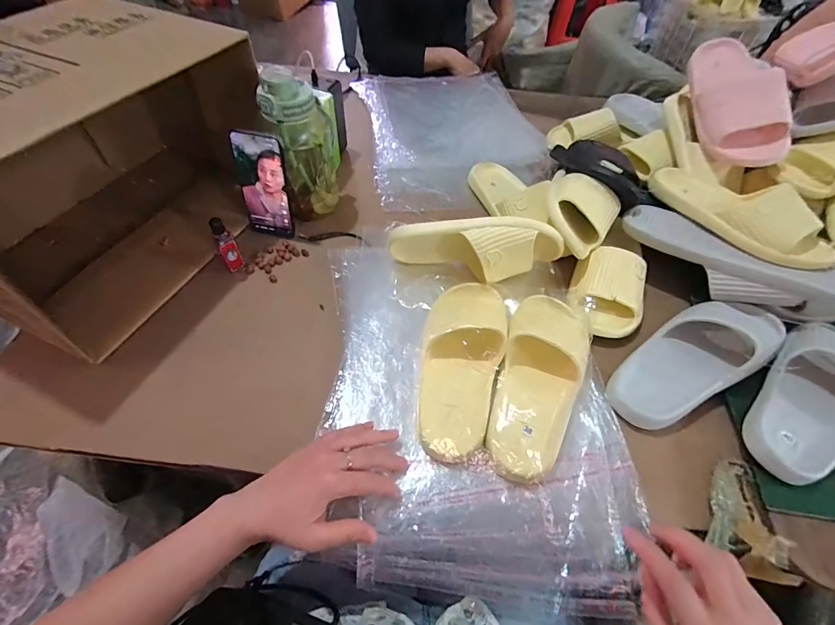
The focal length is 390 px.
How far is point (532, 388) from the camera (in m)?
0.443
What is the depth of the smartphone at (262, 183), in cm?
57.2
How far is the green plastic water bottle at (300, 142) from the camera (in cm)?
58.3
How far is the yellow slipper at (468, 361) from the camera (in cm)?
47.8
